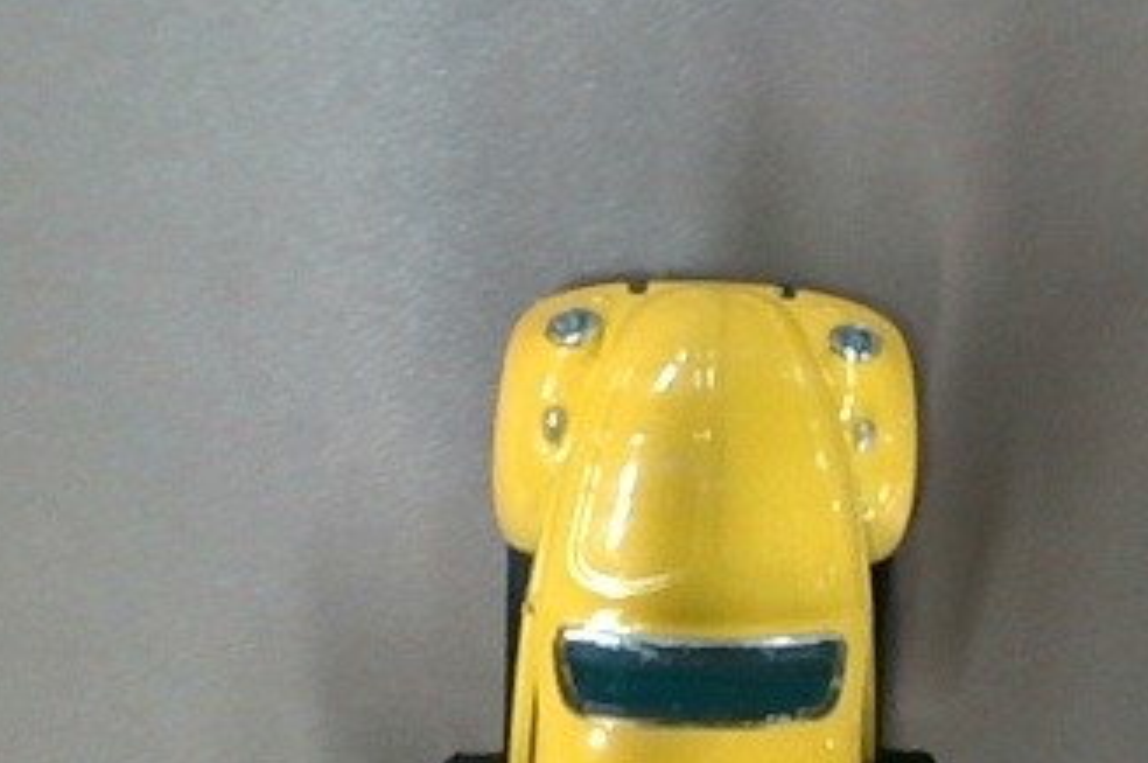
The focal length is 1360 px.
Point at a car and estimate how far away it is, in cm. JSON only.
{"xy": [701, 435], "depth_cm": 13.7}
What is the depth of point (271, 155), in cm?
15.8
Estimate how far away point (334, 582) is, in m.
0.164
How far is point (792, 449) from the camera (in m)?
0.138
